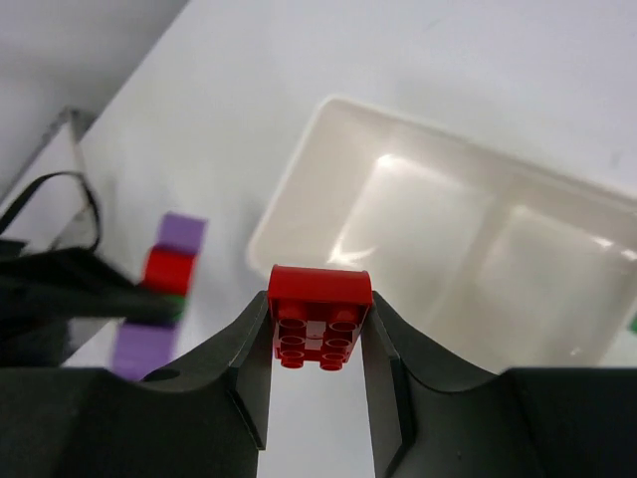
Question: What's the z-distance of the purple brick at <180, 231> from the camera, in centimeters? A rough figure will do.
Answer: 29 cm

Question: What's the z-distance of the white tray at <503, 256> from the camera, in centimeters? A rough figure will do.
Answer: 29 cm

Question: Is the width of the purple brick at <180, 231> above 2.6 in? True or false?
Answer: false

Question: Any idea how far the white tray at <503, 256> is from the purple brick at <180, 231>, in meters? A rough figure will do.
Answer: 0.24 m

